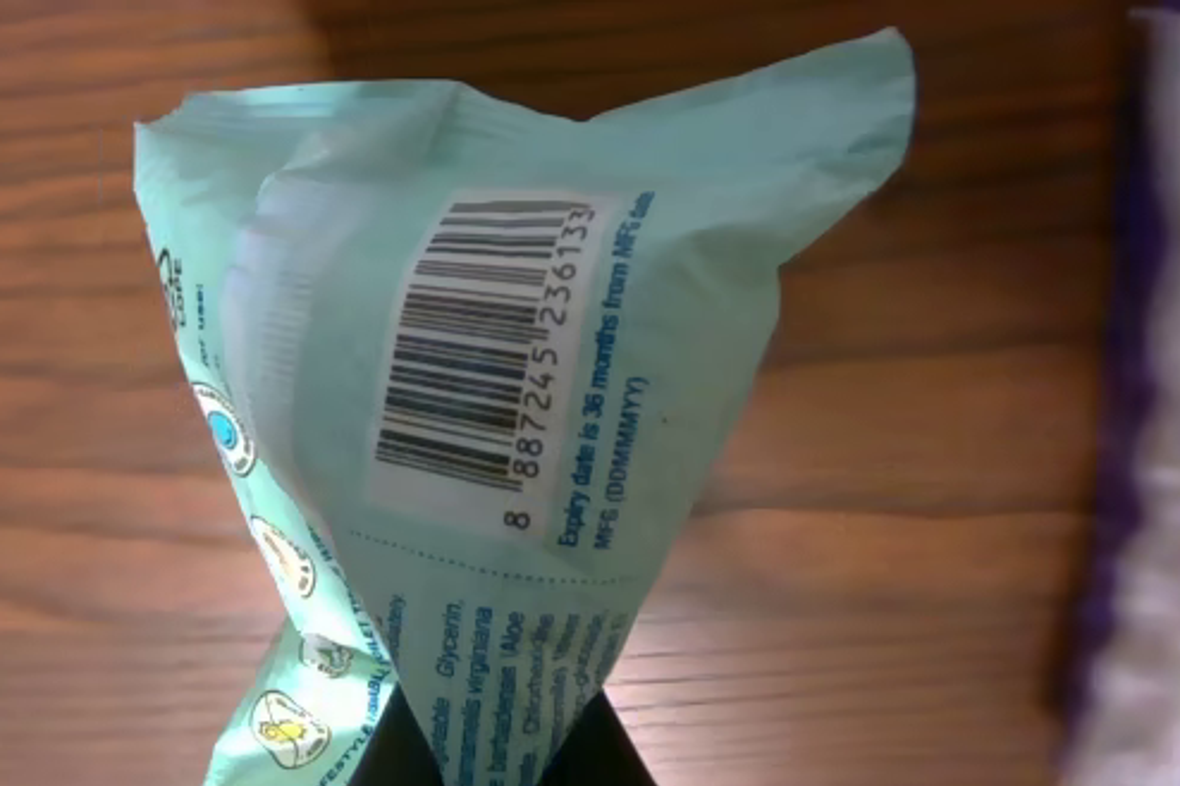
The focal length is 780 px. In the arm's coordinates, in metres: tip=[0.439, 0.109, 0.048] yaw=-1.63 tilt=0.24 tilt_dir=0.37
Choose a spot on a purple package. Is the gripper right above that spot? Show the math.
Purple package: pixel (1157, 768)
Spot straight below the gripper: (476, 711)
Gap right in the image: about 0.126 m
Gap up in the image: about -0.042 m
Image right, in the arm's axes = (cos(yaw), sin(yaw)) = (cos(-1.63), sin(-1.63)) = (-0.059, -0.998)
Image up, in the arm's axes = (-sin(yaw), cos(yaw)) = (0.998, -0.059)
Move = gap right * image right + gap up * image up = 0.126 * (-0.059, -0.998) + (-0.042) * (0.998, -0.059) = (-0.049, -0.123) m
Goal = tip + move = (0.439, 0.109) + (-0.049, -0.123) = (0.390, -0.014) m
Length of the move = sqrt((-0.049)^2 + (-0.123)^2) = 0.132 m
Lined up (within 0.02 m)? 0.132 >= 0.02, so no
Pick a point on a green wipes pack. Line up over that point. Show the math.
Green wipes pack: pixel (376, 378)
Spot straight below the gripper: (476, 711)
Gap right in the image: about -0.009 m
Gap up in the image: about 0.042 m
Image right, in the arm's axes = (cos(yaw), sin(yaw)) = (cos(-1.63), sin(-1.63)) = (-0.059, -0.998)
Image up, in the arm's axes = (-sin(yaw), cos(yaw)) = (0.998, -0.059)
Move = gap right * image right + gap up * image up = -0.009 * (-0.059, -0.998) + 0.042 * (0.998, -0.059) = (0.042, 0.007) m
Goal = tip + move = (0.439, 0.109) + (0.042, 0.007) = (0.481, 0.116) m
Length of the move = sqrt(0.042^2 + 0.007^2) = 0.043 m
Already lined up (within 0.02 m)? 0.043 >= 0.02, so no
